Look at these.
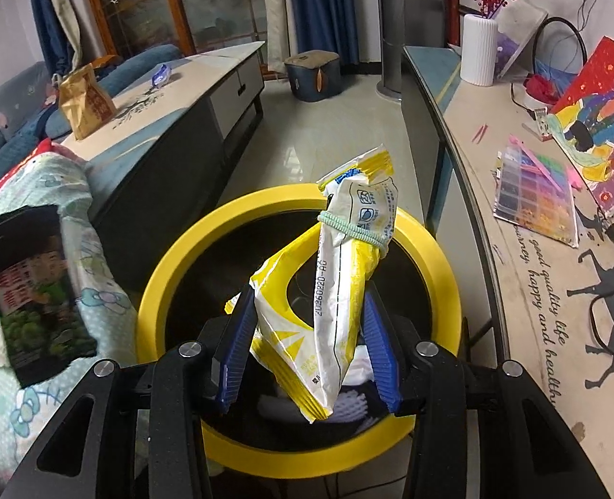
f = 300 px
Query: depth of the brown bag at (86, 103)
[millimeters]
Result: Around 734 mm.
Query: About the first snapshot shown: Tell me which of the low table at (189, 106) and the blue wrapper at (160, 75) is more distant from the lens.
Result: The blue wrapper.
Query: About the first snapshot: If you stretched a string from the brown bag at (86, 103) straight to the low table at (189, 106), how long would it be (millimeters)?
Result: Around 439 mm.
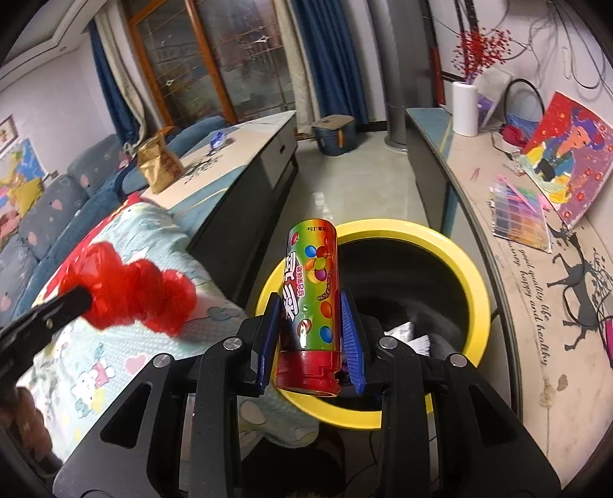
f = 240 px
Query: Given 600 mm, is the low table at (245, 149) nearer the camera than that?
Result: No.
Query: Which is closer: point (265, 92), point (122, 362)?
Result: Point (122, 362).
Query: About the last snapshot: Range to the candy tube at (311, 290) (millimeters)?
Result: Around 109 mm.
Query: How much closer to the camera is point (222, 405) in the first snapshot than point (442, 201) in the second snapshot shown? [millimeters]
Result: 540 mm.
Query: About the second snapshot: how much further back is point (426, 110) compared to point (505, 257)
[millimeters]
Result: Around 581 mm.
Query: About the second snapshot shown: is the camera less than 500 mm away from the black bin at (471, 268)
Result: Yes.
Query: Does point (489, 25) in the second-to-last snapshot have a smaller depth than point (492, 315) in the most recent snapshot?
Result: No.
